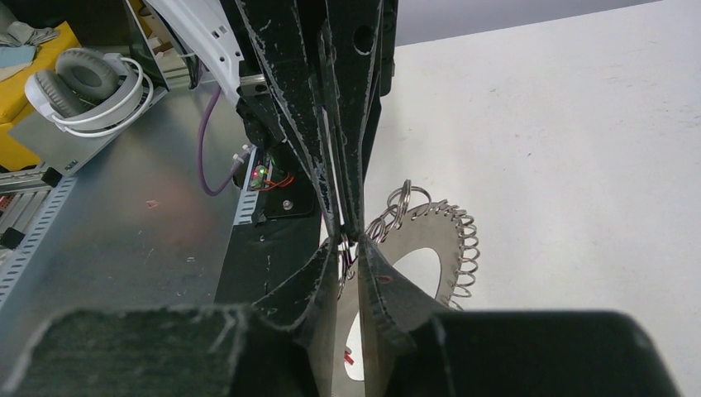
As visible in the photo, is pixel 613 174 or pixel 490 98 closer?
pixel 613 174

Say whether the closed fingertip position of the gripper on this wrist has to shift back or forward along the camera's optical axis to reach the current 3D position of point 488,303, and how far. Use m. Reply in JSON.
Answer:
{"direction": "forward", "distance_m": 0.212}

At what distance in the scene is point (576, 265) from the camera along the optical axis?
363mm

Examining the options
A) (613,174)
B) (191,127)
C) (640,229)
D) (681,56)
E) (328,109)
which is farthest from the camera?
(191,127)

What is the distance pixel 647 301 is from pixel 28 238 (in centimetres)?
82.5

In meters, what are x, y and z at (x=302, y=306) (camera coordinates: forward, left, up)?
(0.077, 0.010, -0.023)

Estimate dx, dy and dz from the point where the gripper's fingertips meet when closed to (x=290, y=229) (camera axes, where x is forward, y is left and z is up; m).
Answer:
(0.314, 0.077, -0.018)

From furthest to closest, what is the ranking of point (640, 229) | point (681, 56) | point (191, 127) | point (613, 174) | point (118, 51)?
point (118, 51)
point (191, 127)
point (681, 56)
point (613, 174)
point (640, 229)

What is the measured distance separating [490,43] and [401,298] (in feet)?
2.057

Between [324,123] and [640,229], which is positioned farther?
[640,229]

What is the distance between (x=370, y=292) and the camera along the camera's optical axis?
3.53 inches

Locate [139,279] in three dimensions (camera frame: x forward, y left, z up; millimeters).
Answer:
(470, 281, -104)

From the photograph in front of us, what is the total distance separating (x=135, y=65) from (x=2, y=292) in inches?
17.19

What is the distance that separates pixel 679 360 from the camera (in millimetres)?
301

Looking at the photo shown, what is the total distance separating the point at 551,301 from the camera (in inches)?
13.73

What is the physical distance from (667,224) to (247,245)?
47.4 cm

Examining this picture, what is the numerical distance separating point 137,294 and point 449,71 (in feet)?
1.835

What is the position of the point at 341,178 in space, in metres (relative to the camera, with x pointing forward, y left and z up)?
(0.145, 0.004, 0.009)

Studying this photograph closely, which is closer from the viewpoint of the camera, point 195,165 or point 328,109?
point 328,109

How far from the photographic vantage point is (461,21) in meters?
0.651

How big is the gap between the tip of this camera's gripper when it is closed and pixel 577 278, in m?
0.314

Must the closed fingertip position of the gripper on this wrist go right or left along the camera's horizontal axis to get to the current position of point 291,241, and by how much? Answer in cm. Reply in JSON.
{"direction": "left", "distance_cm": 7.5}

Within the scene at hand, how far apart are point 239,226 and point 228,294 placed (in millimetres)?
97

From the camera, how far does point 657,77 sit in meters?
0.478

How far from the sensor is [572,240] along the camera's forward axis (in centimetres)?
37.9

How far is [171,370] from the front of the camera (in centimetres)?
3.0

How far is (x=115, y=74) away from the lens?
27.41 inches
